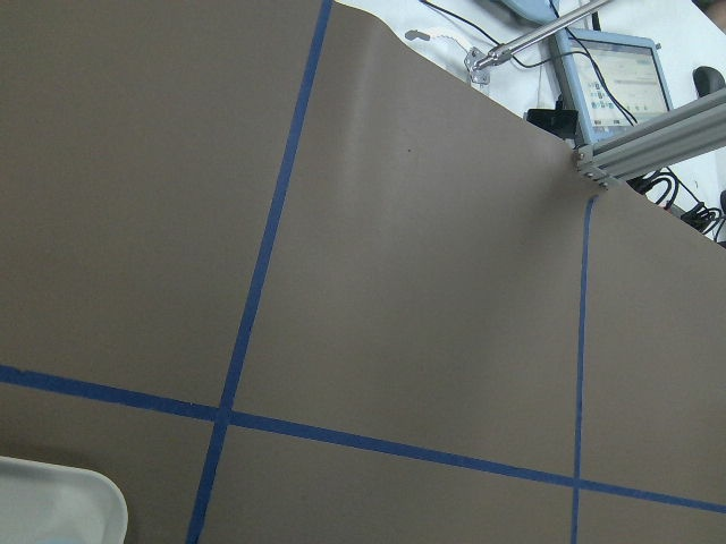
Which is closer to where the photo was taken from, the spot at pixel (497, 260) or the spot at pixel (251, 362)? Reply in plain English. The spot at pixel (251, 362) is nearer.
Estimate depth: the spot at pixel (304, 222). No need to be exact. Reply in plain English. Its depth is about 45 cm.
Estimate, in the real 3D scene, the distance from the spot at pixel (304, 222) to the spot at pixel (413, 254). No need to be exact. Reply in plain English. I get 12 cm.
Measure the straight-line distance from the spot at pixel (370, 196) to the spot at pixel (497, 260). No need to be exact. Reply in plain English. They're about 17 cm apart.
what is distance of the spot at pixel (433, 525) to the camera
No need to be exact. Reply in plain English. Its depth is about 46 cm.
